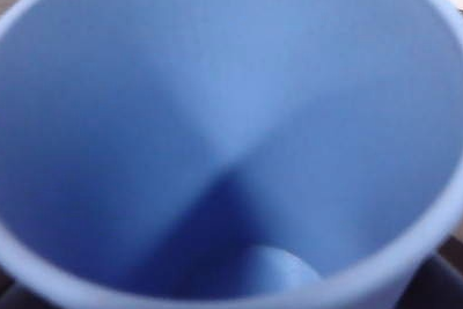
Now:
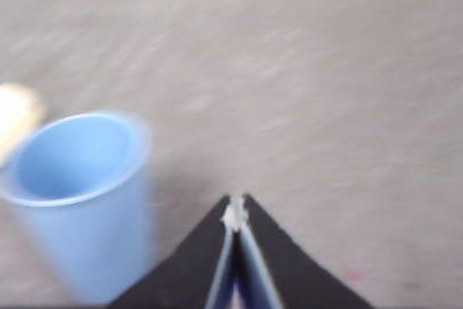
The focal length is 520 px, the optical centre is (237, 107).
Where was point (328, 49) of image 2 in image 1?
hidden
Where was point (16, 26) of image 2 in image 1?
hidden
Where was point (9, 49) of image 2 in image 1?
hidden
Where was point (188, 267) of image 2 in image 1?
on the gripper
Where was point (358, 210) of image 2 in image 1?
out of view
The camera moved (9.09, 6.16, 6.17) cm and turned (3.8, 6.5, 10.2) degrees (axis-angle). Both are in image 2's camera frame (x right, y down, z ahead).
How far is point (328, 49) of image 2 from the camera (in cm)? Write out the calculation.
Match in image 1: hidden, so can't triangulate
Depth ~ 58.0 cm
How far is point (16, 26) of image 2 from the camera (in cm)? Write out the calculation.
Match in image 1: hidden, so can't triangulate
Depth ~ 70.1 cm
